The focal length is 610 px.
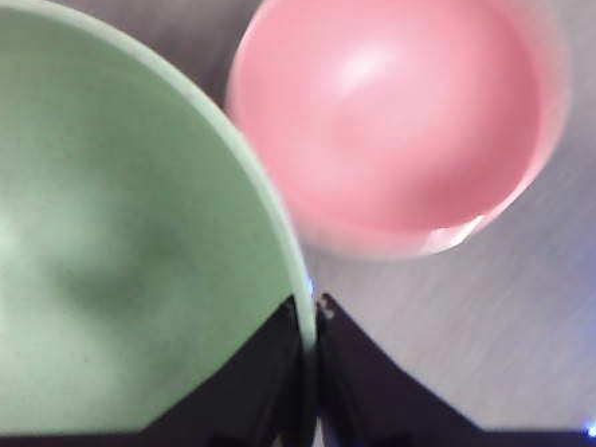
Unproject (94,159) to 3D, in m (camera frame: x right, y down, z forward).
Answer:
(-0.056, -0.018, 0.167)

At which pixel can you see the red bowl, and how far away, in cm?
(393,104), 34.6 cm

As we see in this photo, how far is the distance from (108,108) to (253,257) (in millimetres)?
53

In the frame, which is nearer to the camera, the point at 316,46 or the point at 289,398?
the point at 289,398

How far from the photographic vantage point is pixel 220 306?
0.169 metres

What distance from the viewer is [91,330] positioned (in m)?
0.182

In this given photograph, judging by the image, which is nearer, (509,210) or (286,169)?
(286,169)

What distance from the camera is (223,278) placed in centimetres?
16.6

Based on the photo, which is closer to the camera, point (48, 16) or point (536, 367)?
point (48, 16)

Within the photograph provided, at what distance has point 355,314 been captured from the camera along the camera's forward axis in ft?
1.182

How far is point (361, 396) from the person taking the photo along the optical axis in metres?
0.088

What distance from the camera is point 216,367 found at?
0.556ft

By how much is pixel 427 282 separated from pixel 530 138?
107 mm

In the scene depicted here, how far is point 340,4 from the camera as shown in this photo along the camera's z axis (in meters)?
0.325

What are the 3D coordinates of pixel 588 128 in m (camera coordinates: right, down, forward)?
(0.167, -0.055, 0.346)

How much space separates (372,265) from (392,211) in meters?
0.064

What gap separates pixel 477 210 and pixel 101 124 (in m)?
0.184

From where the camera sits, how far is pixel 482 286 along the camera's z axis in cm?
34.9
